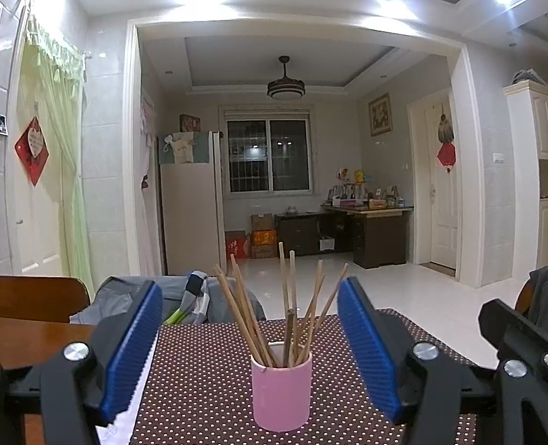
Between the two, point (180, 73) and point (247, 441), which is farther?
point (180, 73)

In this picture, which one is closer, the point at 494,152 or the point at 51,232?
the point at 51,232

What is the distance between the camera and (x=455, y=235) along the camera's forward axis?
330.0cm

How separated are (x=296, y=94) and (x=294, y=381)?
3681mm

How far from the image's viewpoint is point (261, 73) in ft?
13.351

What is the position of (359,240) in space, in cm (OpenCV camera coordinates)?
(103.6, 22.3, 394.6)

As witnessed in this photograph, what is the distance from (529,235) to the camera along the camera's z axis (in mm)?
2568

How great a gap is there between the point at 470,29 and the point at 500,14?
40.0 centimetres

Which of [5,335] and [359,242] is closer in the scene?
[5,335]

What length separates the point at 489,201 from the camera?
8.794ft

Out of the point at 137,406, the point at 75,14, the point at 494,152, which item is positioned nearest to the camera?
the point at 137,406

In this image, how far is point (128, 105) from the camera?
6.907 feet

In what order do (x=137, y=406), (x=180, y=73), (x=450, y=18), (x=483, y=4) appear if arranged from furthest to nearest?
(x=180, y=73) > (x=450, y=18) > (x=483, y=4) > (x=137, y=406)

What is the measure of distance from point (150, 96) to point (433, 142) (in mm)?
3263

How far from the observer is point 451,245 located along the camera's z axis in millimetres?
3371

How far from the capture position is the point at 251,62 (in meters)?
3.703

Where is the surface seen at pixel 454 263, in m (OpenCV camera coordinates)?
(2.018, 0.480, 3.297)

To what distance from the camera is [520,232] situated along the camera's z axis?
269.1cm

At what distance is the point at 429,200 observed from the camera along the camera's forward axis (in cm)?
369.1

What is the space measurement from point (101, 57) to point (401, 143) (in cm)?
350.1

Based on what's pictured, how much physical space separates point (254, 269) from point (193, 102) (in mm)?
2533

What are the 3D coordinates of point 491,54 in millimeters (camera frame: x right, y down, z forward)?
(2336, -1692, 2614)

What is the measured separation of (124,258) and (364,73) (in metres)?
3.622
